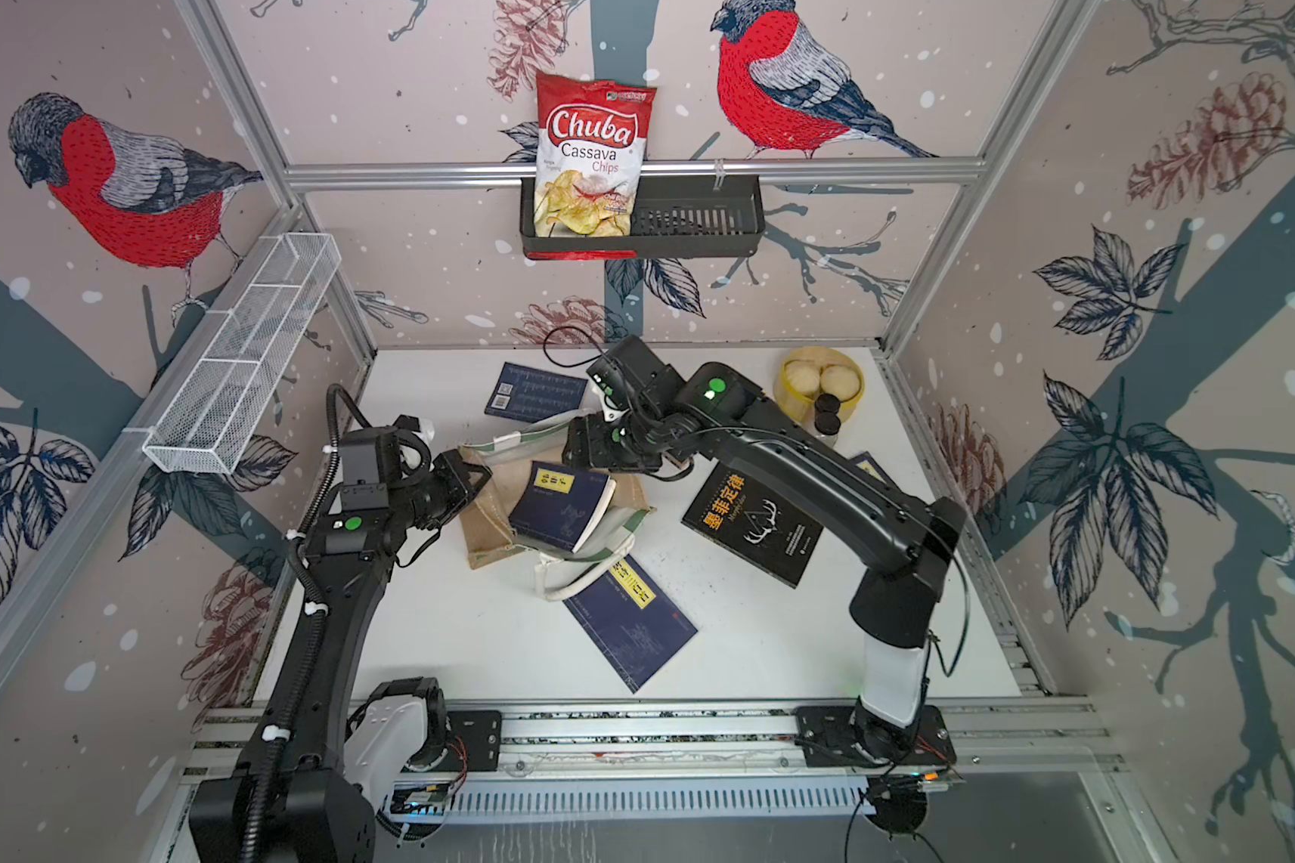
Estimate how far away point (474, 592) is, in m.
0.893
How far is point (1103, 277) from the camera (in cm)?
72.7
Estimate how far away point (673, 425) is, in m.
0.508
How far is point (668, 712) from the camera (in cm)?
77.7
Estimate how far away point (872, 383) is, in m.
1.173
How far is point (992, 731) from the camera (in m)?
0.766
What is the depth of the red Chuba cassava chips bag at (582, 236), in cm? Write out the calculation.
Actual size ≈ 15.0 cm
Opposite edges: (537, 236), (627, 236)
Apparent size = 627 - 537 = 90 px
Focal length ≈ 550 px
Depth = focal length × actual size / apparent size = 550 × 15.0 / 90 = 91.7 cm
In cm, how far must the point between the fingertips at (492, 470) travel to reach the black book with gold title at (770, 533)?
47.7
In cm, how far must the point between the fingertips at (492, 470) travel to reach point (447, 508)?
10.7
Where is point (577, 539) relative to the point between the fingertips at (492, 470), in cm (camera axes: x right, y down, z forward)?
12.1, 10.8, 3.4
